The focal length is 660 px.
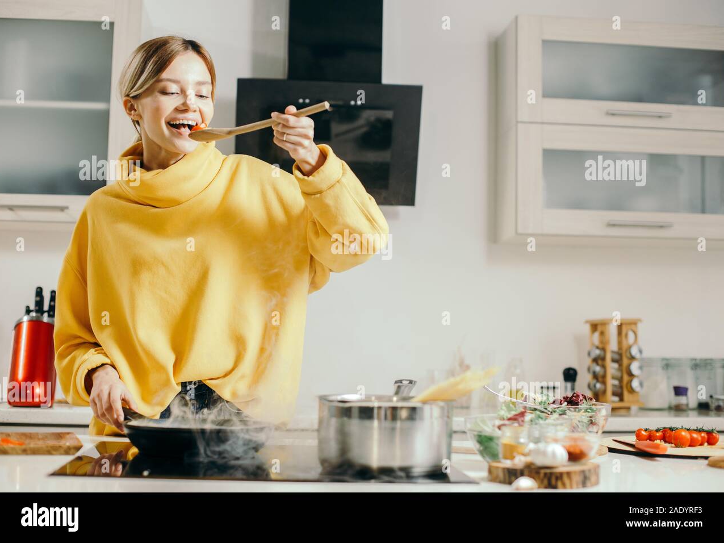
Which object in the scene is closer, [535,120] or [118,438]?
[118,438]

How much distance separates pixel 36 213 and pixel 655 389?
2495mm

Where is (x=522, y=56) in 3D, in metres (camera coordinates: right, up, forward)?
(0.62, 0.83, 2.55)

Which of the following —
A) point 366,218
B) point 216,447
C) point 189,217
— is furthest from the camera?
point 189,217

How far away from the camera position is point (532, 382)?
2690mm

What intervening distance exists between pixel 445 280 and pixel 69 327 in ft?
5.80

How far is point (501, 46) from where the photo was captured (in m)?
2.78

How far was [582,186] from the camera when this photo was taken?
2.56 m

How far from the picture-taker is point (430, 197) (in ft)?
9.05

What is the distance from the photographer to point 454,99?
2.81 metres

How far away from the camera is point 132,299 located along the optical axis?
1.19 m

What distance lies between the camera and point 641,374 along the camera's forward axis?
8.86 feet

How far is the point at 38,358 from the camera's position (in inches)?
86.8

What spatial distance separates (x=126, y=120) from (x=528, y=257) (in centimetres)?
168

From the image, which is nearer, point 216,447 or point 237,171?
point 216,447

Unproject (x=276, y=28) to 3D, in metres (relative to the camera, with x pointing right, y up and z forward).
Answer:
(-0.35, 1.01, 2.71)

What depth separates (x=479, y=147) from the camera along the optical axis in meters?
2.80

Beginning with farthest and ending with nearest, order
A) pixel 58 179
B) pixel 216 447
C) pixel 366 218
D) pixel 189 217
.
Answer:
pixel 58 179 > pixel 189 217 > pixel 366 218 > pixel 216 447

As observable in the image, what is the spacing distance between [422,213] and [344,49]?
73 centimetres

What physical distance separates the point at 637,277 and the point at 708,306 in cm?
35

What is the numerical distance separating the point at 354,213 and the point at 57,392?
1.90 m

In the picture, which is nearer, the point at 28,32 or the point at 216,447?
the point at 216,447

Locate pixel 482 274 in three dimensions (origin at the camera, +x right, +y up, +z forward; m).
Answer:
(0.51, -0.01, 2.76)
